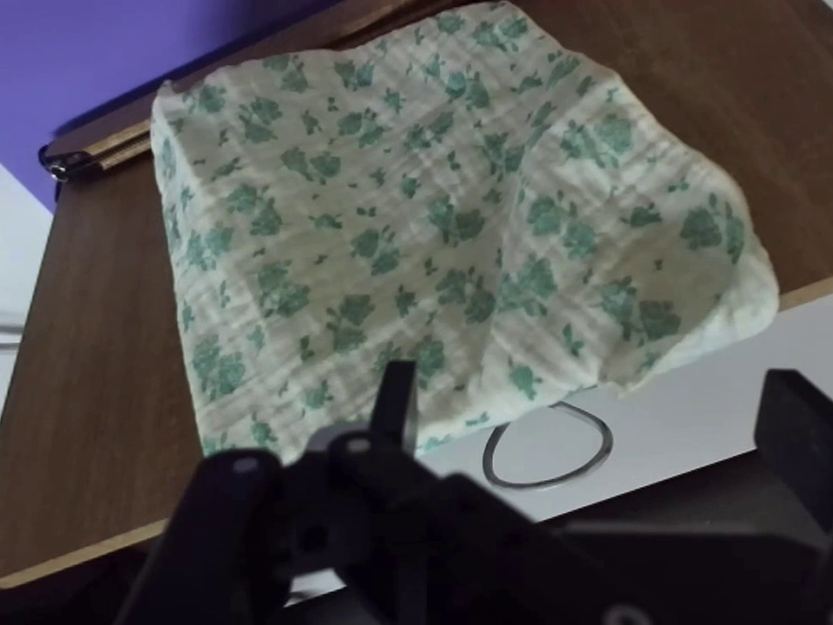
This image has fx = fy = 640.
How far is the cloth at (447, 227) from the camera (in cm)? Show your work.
Actual size: about 21.1 cm
Edges: (176, 297), (709, 161)
Apparent size = sqrt((709 - 176)^2 + (297 - 161)^2) = 550 px
Distance = focal length * actual size / apparent size = 640 * 21.1 / 550 = 24.6 cm
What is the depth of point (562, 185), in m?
0.221
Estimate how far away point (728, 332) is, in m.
0.196
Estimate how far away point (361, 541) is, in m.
0.117
